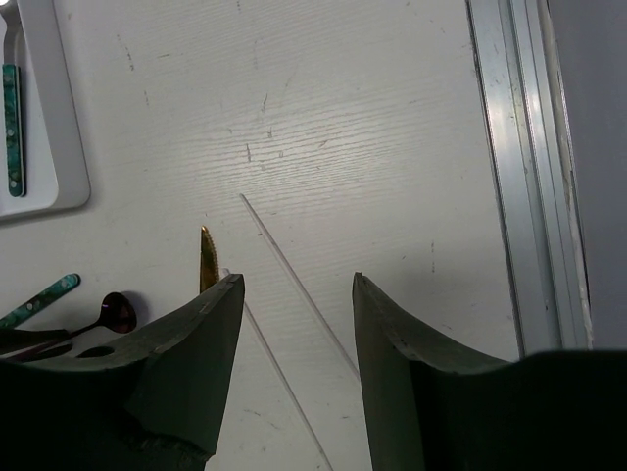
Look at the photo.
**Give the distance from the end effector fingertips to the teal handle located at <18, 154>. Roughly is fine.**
0.34 m

